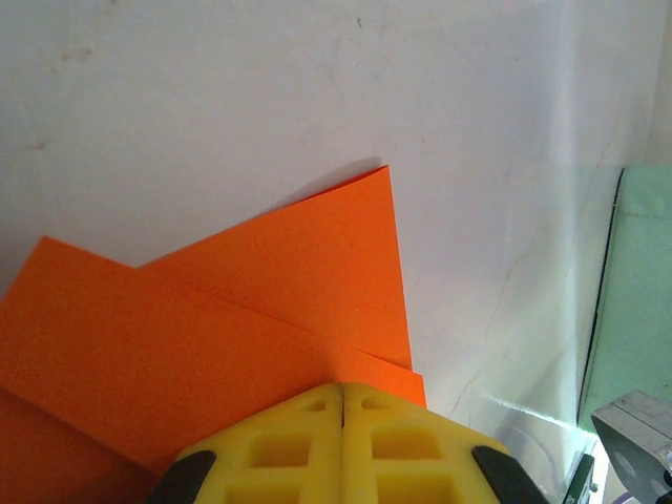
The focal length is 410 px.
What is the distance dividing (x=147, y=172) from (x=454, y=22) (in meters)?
0.096

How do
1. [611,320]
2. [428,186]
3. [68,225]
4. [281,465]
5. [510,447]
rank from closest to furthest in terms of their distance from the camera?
[68,225] → [281,465] → [428,186] → [510,447] → [611,320]

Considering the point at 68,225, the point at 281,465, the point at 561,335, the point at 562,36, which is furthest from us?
the point at 561,335

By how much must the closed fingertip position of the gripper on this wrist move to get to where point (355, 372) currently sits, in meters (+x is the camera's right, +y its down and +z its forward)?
(0.003, -0.006, 0.004)

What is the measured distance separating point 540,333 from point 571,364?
11.3cm

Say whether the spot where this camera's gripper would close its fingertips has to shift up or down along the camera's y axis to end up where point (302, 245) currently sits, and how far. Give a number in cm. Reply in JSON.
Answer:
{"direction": "up", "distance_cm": 3.6}

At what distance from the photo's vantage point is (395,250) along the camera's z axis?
10.6 cm

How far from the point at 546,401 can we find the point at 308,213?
10.04 inches

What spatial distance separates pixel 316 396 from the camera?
0.273 feet

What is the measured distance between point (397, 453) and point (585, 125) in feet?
0.789

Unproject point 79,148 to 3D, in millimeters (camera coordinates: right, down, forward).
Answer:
(-32, -13, 51)

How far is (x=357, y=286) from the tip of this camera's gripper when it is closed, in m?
0.027

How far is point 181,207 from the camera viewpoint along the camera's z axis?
6.3cm

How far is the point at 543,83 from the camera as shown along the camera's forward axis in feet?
0.571

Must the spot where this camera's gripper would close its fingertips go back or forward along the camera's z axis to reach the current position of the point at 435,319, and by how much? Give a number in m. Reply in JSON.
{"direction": "forward", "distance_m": 0.038}

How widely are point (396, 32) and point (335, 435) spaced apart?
87 millimetres

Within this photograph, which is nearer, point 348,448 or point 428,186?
point 348,448

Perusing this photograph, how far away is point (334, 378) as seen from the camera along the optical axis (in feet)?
0.299

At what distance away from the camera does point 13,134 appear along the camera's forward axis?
0.046m

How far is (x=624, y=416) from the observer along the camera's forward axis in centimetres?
16.4

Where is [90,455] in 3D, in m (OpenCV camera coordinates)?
(-0.034, 0.028, 0.057)

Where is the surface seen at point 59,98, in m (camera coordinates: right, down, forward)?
(-0.033, -0.018, 0.049)

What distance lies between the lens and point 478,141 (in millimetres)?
135

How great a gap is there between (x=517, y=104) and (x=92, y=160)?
0.150 metres

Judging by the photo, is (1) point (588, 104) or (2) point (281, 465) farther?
(1) point (588, 104)

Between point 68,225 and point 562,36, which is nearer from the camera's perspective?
point 68,225

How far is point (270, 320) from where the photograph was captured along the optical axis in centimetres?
7.6
